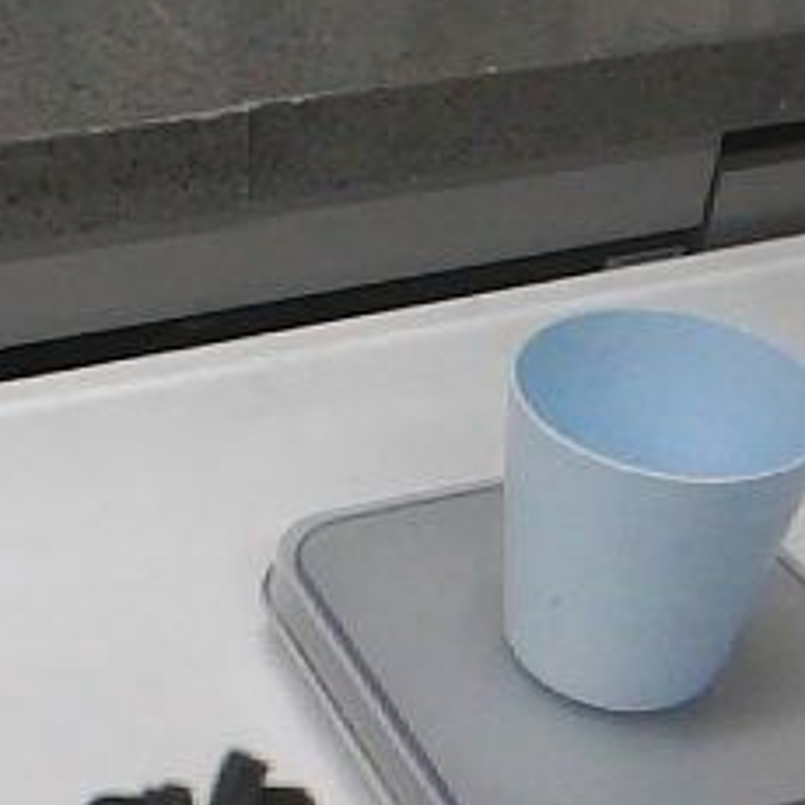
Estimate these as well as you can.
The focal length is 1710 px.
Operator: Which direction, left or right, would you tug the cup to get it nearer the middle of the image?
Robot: Left
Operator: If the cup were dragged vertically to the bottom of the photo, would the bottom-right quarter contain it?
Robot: Yes
